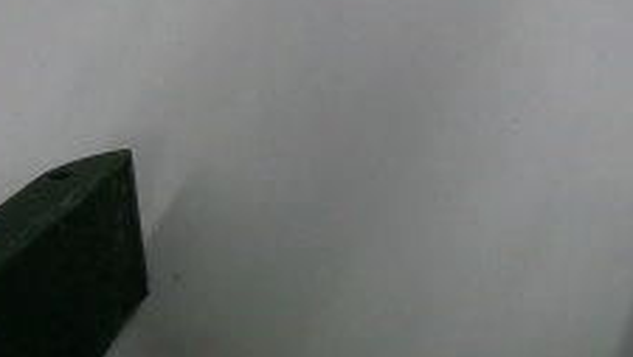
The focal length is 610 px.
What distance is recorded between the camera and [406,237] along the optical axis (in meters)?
0.098

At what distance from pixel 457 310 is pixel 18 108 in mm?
82

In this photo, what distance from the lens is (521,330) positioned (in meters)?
0.093

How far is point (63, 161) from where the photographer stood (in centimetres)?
10.6

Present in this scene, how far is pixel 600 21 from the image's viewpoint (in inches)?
4.07

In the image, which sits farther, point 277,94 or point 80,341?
point 277,94

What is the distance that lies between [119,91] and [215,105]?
17mm

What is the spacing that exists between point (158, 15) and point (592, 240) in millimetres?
84

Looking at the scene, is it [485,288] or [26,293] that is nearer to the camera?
[26,293]

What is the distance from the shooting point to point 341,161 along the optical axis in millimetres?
102

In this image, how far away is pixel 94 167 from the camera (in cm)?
8.2

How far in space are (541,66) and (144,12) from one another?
0.235ft

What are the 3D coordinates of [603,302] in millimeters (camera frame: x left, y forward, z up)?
(-45, 93, -19)

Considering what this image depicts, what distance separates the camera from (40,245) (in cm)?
6.8

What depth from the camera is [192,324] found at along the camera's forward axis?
0.324 ft

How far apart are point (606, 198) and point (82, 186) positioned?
0.078 meters

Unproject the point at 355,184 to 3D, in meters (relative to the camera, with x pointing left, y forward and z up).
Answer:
(-0.007, 0.101, -0.001)

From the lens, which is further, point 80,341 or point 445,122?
point 445,122

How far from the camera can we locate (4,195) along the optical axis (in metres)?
0.106

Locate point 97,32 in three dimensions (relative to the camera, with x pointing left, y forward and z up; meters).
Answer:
(0.039, 0.112, 0.027)
